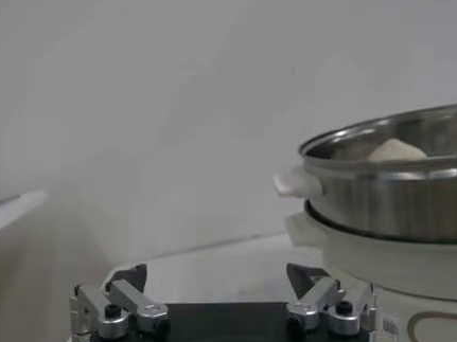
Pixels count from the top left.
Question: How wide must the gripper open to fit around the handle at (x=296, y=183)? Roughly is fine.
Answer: 5 cm wide.

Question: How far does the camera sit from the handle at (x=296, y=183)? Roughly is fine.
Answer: Looks like 39 cm.

